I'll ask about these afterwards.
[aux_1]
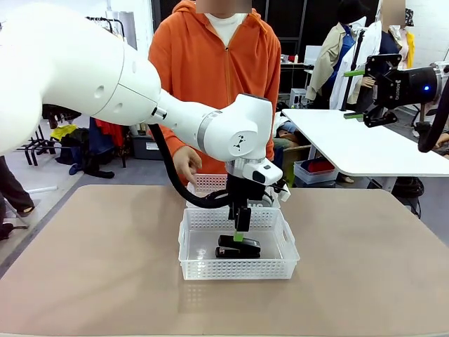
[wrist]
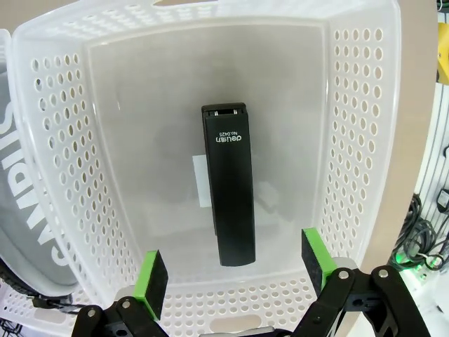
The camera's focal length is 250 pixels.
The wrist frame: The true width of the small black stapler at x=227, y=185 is 0.030 metres.
